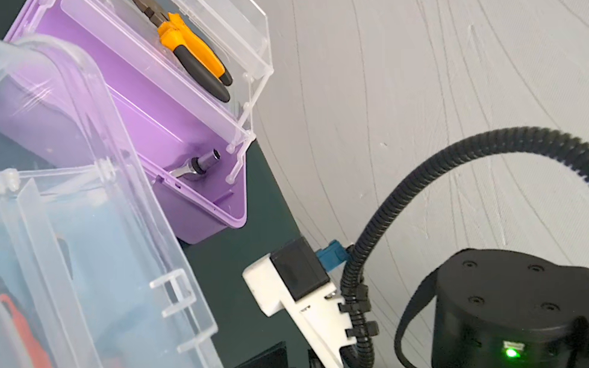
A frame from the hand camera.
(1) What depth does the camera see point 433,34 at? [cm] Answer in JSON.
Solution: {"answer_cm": 63.8}
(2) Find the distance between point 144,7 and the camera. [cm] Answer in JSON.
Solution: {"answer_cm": 42.6}
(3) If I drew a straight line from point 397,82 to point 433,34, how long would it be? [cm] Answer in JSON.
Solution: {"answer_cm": 6.8}
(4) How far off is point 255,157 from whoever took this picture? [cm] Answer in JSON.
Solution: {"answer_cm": 66.3}
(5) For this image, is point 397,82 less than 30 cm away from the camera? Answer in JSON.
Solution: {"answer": false}
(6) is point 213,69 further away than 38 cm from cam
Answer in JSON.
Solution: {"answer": true}
